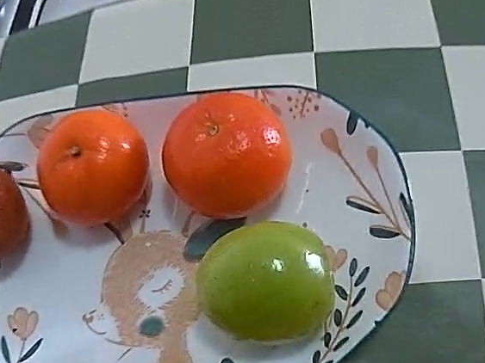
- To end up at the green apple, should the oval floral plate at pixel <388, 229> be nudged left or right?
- Left.
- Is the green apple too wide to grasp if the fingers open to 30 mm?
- Yes.
